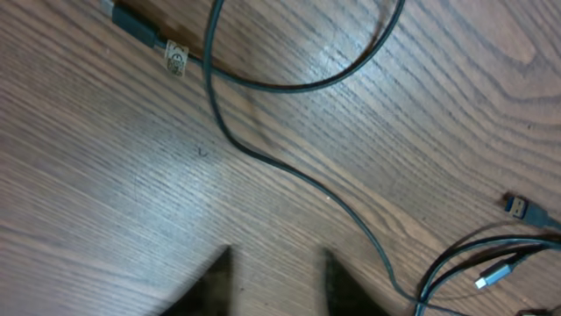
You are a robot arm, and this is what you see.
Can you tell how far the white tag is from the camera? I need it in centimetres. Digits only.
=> 14.8
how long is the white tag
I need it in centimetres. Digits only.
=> 1.5
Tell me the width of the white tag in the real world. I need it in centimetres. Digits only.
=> 1.1
